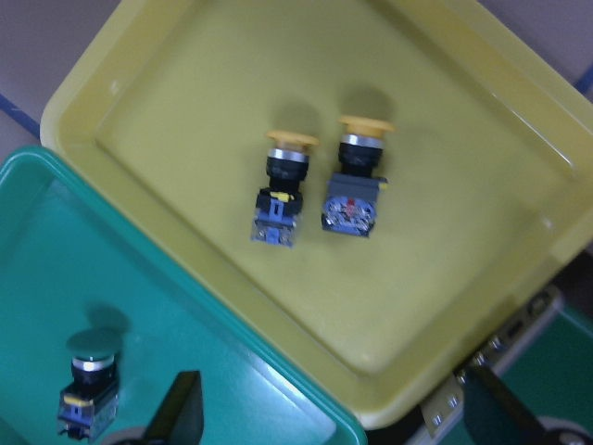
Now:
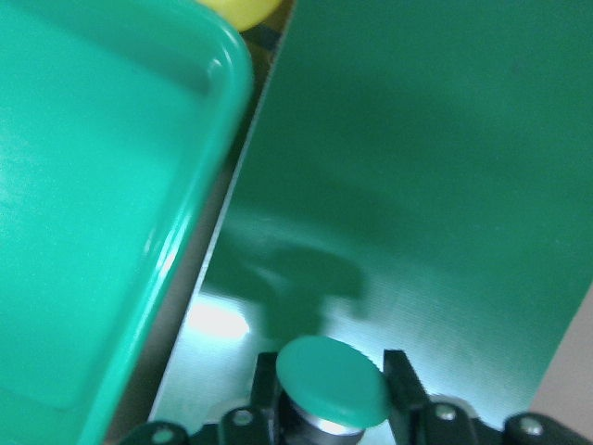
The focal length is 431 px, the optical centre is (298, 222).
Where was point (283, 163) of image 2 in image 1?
out of view
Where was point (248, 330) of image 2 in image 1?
out of view
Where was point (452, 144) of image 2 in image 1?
out of view
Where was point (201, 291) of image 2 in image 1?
out of view
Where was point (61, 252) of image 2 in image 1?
out of view
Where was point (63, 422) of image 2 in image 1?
out of view
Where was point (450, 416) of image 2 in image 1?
on the gripper
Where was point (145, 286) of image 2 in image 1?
out of view
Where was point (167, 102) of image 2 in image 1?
[306, 430]
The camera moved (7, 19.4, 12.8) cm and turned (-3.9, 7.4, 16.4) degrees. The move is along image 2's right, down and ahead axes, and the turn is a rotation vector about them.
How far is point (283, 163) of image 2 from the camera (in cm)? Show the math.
Same point in image 1: out of view, so can't triangulate
Depth by eye ≈ 16.1 cm
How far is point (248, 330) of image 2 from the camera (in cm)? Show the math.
Same point in image 1: out of view, so can't triangulate
Depth by eye ≈ 17.4 cm
